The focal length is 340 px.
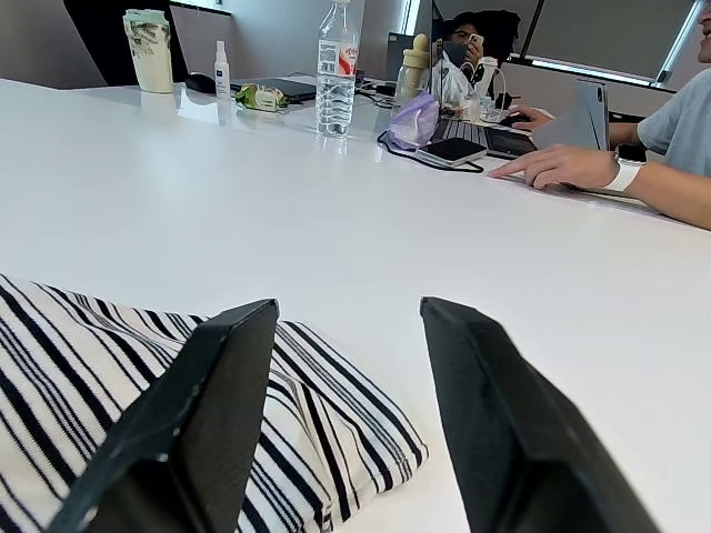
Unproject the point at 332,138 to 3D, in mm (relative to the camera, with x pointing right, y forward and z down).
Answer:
(-39, 616, -268)

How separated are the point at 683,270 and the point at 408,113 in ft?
1.55

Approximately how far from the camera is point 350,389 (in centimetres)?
17.6

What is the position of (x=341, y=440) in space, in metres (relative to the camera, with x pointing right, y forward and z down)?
(-0.006, 0.150, 0.069)

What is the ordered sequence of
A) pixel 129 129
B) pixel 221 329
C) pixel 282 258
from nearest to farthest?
pixel 221 329 → pixel 282 258 → pixel 129 129

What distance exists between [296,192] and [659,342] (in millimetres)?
363

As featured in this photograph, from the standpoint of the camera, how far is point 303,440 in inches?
5.73

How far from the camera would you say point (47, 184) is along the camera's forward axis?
0.32 metres

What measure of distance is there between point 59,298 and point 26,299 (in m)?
0.01

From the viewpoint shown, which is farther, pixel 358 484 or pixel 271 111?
pixel 271 111

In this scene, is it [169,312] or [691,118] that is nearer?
[169,312]

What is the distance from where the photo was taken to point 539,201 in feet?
1.60

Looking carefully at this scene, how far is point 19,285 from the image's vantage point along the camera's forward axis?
0.20 m

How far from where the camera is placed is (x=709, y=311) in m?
0.31

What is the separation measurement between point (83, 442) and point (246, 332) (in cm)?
11.3

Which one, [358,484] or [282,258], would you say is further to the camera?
[282,258]

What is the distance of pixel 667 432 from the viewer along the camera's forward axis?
0.629 feet

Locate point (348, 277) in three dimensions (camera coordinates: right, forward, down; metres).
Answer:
(-0.005, 0.269, -0.006)

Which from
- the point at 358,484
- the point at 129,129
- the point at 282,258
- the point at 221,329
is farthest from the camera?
the point at 129,129

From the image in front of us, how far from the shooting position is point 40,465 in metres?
0.12

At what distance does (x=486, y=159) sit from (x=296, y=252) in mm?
523

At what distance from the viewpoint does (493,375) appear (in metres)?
0.06

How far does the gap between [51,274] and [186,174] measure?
20.3 centimetres
